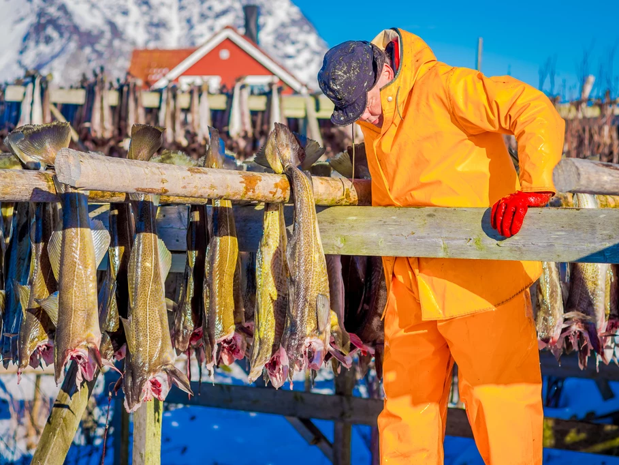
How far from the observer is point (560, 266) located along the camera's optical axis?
12.9 feet

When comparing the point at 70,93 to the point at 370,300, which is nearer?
the point at 370,300

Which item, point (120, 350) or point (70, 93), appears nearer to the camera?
point (120, 350)

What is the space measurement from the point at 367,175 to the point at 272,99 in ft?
15.7

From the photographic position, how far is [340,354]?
2994 mm

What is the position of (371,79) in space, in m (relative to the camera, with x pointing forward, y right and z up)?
(2.73, 0.28, 0.69)

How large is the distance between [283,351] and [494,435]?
96cm

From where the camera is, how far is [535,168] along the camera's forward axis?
89.4 inches

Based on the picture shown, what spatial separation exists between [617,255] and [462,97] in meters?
0.87

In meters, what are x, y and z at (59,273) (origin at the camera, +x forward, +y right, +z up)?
(2.77, -1.13, -0.19)

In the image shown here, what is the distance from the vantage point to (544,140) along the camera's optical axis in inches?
88.6

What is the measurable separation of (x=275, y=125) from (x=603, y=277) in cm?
217

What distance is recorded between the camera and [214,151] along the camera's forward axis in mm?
2975

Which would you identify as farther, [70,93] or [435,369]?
[70,93]

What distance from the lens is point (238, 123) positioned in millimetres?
8150

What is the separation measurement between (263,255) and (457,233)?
922mm

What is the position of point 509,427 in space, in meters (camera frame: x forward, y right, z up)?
(2.56, 0.84, -0.82)

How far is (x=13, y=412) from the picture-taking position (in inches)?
292

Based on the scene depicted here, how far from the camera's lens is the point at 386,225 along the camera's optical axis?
2718mm

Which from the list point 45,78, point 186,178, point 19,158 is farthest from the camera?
point 45,78

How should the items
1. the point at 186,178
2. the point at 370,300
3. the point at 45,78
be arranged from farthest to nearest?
the point at 45,78
the point at 370,300
the point at 186,178

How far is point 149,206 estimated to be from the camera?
286 cm

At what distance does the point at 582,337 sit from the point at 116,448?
4285 millimetres
